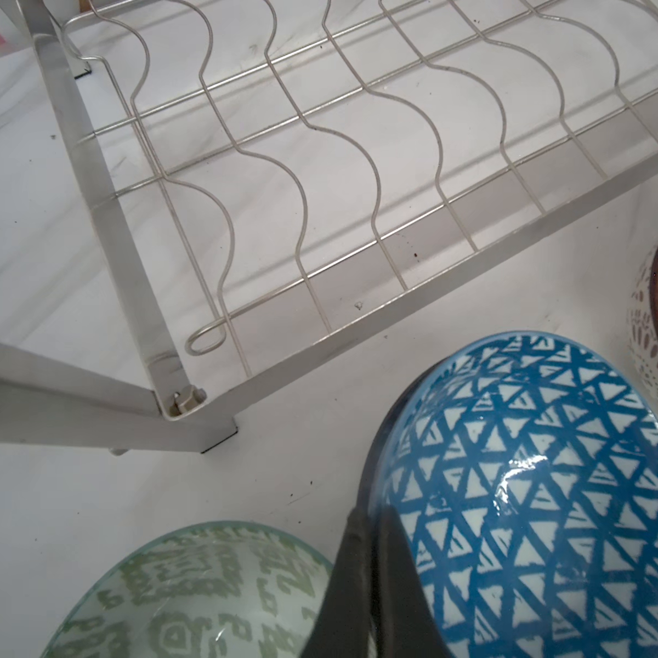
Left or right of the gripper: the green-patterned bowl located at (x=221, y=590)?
left
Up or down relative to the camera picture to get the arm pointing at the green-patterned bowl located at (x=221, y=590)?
down
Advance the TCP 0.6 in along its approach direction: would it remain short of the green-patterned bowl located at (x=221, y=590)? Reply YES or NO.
YES
